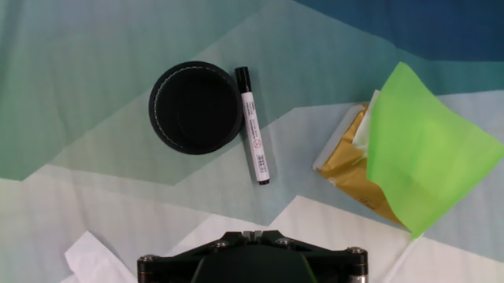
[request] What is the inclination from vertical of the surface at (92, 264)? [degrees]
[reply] about 79°
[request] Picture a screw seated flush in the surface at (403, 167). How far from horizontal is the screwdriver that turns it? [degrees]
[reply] about 61°
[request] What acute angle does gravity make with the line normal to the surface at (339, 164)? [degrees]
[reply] about 10°
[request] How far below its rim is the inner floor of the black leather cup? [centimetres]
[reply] about 9.2 cm
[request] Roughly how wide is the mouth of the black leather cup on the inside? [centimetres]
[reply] about 8.1 cm
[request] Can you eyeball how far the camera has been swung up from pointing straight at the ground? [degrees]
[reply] about 1°
